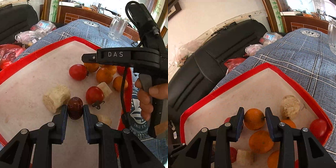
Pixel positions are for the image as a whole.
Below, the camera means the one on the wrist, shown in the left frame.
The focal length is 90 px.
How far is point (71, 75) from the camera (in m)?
0.165
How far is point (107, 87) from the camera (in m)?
0.152
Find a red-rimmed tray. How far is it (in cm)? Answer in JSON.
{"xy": [6, 71], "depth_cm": 11.6}
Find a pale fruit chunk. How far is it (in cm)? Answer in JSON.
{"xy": [55, 97], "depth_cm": 11.1}
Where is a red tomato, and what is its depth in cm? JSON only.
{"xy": [94, 95], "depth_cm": 13.1}
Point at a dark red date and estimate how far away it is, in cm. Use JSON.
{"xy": [75, 109], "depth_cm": 10.9}
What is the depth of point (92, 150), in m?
0.098
